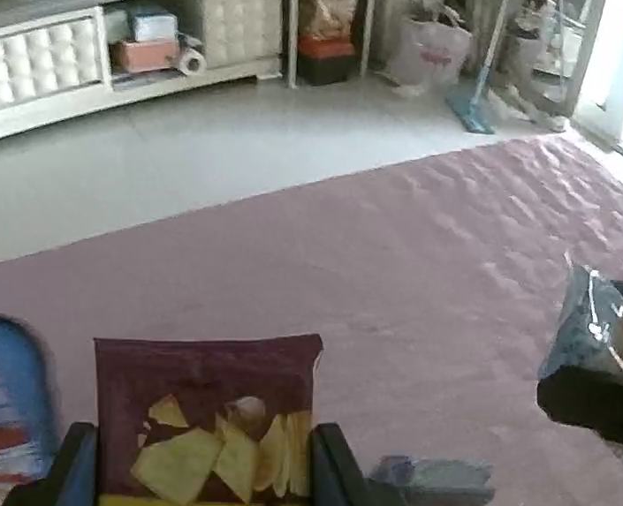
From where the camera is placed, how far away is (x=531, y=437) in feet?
1.210

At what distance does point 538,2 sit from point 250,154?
174.8 centimetres

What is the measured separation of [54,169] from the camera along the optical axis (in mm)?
1335

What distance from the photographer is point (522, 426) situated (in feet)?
1.234

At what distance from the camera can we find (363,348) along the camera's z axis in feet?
1.371

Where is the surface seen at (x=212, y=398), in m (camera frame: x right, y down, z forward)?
(-0.022, 0.033, 0.118)

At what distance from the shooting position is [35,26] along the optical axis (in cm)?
124.7

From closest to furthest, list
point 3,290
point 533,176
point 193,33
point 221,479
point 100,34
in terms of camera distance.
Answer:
point 221,479, point 3,290, point 533,176, point 100,34, point 193,33

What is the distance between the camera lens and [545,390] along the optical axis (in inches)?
6.10

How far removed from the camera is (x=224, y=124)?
155.7cm

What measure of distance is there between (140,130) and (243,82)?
438 millimetres

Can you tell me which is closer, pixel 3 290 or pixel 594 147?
pixel 3 290

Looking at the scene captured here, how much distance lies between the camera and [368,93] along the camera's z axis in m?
1.801

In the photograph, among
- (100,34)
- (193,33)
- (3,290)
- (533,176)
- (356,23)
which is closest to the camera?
(3,290)

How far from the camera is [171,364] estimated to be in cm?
12.0

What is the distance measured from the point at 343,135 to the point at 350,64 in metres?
0.398

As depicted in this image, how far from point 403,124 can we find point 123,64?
879 mm

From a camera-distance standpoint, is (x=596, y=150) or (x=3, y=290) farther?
(x=596, y=150)

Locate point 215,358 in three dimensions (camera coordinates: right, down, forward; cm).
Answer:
(-2.2, 2.5, 12.4)

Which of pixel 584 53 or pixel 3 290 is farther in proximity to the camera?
pixel 584 53

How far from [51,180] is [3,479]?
4.043 ft

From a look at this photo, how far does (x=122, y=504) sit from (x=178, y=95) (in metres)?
1.709

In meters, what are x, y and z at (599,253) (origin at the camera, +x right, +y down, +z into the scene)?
(0.326, -0.005, 0.547)
